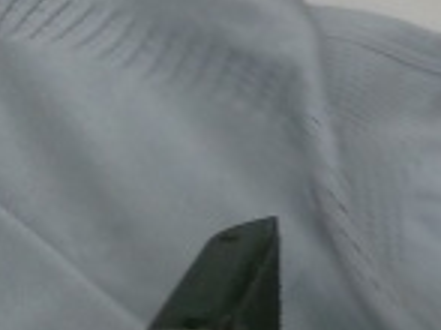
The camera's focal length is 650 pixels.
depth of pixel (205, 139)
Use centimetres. 18.8 centimeters
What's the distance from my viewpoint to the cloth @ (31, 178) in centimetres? 19.1 centimeters
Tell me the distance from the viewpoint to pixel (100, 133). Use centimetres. 19.1 centimeters
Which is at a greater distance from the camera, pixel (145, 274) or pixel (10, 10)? pixel (10, 10)
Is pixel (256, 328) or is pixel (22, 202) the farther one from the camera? pixel (22, 202)
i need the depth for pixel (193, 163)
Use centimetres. 18.5 centimeters
